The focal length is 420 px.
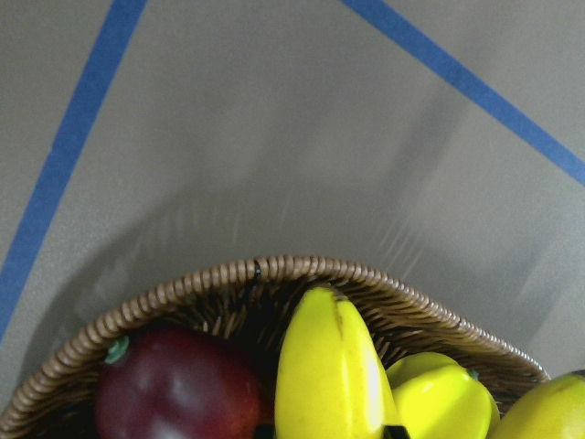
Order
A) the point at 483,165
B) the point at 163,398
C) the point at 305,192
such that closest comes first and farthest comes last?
1. the point at 163,398
2. the point at 305,192
3. the point at 483,165

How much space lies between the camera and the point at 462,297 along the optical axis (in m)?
0.256

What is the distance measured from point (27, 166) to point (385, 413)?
0.161 m

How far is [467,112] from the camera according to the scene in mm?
211

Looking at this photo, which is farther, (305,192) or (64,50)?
(305,192)

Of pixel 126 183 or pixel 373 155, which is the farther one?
pixel 373 155

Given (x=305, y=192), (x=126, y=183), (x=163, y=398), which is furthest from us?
(x=305, y=192)

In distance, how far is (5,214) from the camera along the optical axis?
16.5 cm

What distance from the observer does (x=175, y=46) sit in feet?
0.531

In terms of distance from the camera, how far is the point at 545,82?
0.219 meters

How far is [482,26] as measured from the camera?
197 millimetres

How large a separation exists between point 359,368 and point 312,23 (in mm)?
136

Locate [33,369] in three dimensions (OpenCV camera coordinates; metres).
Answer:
(-0.118, 0.069, 0.190)

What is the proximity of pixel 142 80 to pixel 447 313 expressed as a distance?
0.164 meters

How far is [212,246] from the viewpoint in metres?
0.196

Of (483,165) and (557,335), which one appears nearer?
(483,165)

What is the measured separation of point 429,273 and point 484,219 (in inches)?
1.71

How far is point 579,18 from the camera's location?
8.33 inches

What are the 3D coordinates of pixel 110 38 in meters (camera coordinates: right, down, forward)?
(-0.067, -0.066, 0.155)

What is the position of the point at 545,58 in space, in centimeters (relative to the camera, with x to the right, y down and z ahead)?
(12.8, -8.1, 21.4)

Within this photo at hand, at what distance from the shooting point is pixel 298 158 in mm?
193

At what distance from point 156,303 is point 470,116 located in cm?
17.2
